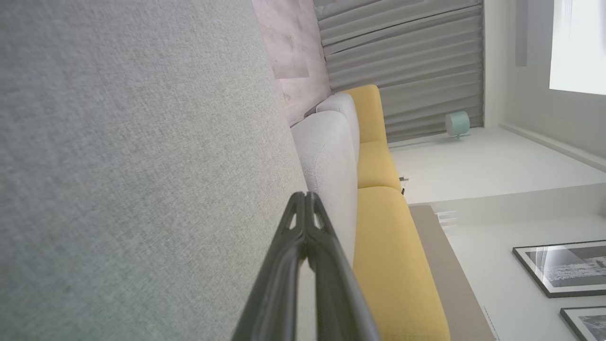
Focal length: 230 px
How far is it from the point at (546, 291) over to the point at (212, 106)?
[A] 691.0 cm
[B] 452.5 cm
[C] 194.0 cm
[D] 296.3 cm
[C] 194.0 cm
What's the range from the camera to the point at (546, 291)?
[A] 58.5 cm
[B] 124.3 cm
[B] 124.3 cm
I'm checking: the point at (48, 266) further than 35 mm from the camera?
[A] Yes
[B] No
[A] Yes
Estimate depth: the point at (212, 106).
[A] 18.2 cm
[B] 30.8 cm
[A] 18.2 cm
